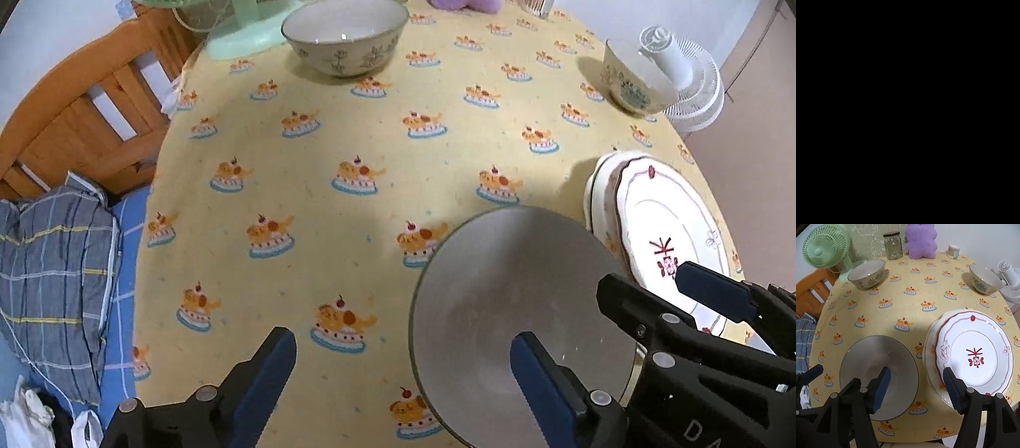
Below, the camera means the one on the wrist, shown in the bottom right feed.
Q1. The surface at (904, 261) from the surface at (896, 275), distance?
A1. 12.1 centimeters

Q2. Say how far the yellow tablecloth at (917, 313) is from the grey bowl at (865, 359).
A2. 15.9 centimeters

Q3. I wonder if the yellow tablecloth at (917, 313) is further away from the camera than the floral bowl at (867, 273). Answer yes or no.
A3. no

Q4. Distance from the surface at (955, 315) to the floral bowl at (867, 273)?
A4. 32.0 centimeters

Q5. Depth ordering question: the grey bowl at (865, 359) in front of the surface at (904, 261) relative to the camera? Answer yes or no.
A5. yes

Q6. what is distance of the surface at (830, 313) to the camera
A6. 29.4 centimeters

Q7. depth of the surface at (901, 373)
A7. 14.6 centimeters

